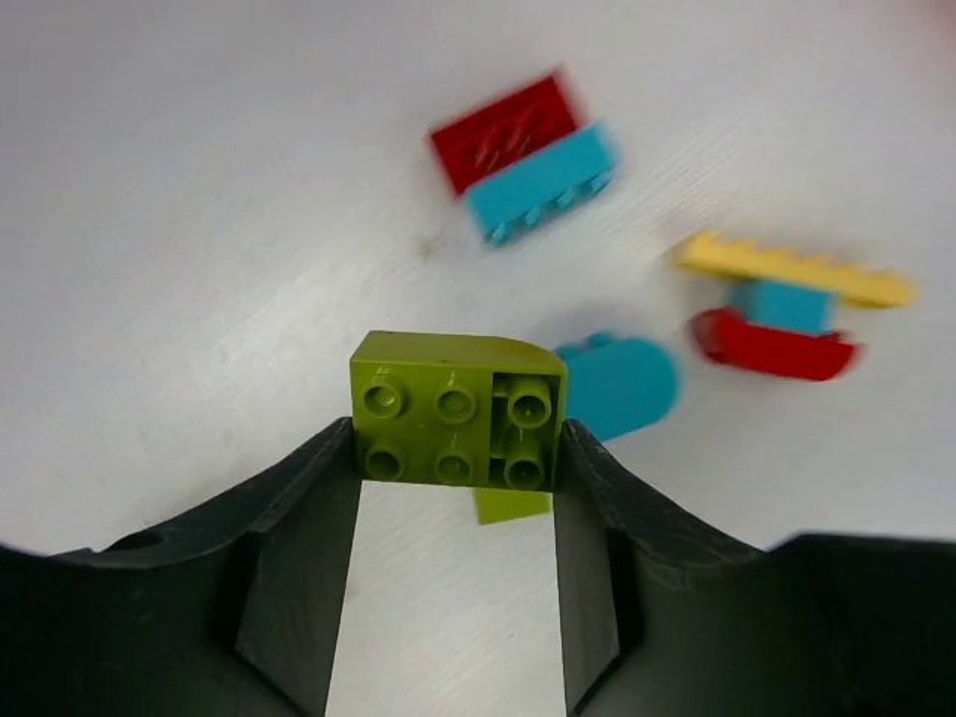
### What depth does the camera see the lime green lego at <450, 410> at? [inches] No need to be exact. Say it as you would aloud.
five inches

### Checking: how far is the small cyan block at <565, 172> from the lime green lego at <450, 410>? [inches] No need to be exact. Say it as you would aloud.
five inches

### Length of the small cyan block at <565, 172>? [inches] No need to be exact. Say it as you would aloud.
two inches

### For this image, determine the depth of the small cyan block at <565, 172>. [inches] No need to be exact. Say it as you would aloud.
nine inches

